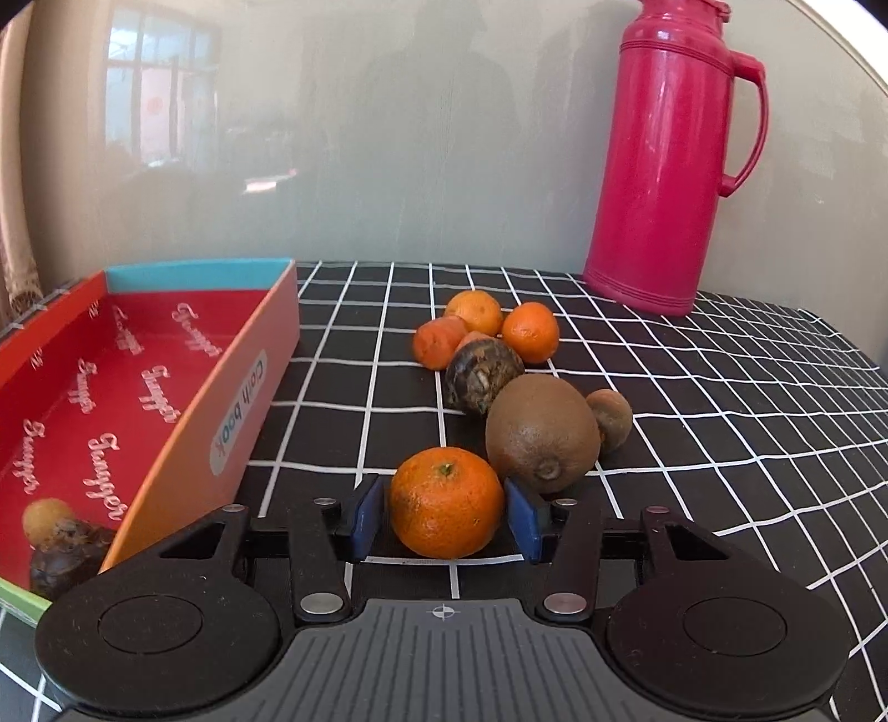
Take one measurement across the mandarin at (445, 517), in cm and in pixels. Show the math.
True size ~ 3.7 cm
Opposite edges: (445, 447), (445, 558)
Size in the image = 558 - 447 = 111 px
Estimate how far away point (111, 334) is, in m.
0.241
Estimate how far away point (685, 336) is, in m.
0.338
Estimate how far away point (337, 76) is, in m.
0.340
